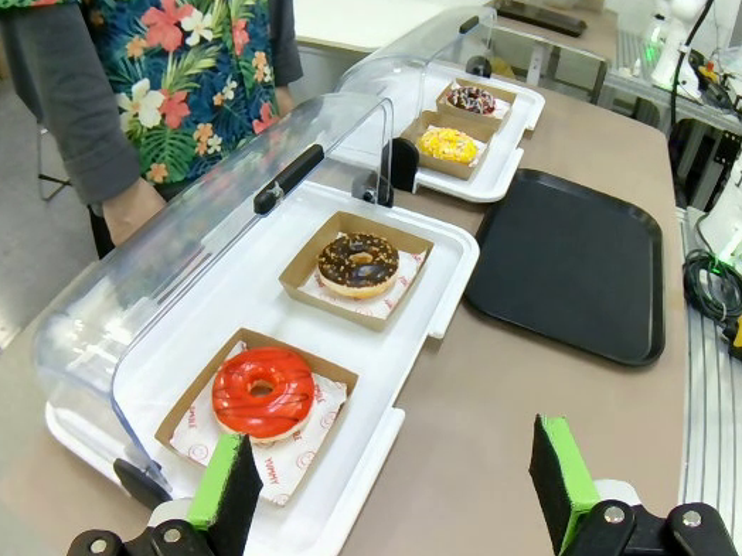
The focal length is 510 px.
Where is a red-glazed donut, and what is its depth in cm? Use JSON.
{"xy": [262, 392], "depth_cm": 45.7}
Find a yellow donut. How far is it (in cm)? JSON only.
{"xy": [445, 142], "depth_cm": 77.9}
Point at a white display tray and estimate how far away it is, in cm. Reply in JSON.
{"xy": [298, 538], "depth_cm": 38.2}
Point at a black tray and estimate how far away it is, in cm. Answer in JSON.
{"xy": [568, 269], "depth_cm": 64.3}
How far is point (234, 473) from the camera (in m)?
0.13
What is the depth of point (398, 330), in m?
0.55
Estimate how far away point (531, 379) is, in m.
0.52
